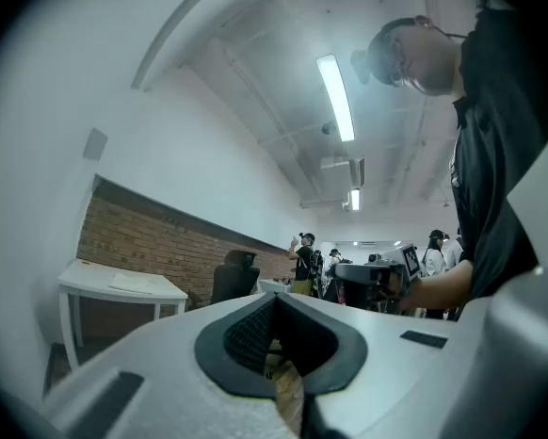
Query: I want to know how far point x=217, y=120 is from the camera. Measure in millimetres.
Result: Close to 1683 millimetres.
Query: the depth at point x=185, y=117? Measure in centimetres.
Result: Point x=185, y=117 sits about 129 centimetres away.
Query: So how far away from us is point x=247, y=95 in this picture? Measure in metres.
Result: Its depth is about 1.67 metres.
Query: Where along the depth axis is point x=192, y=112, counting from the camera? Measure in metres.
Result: 1.35 metres, roughly.
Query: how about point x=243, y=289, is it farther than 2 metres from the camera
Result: No
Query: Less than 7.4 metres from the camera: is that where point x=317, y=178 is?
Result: Yes
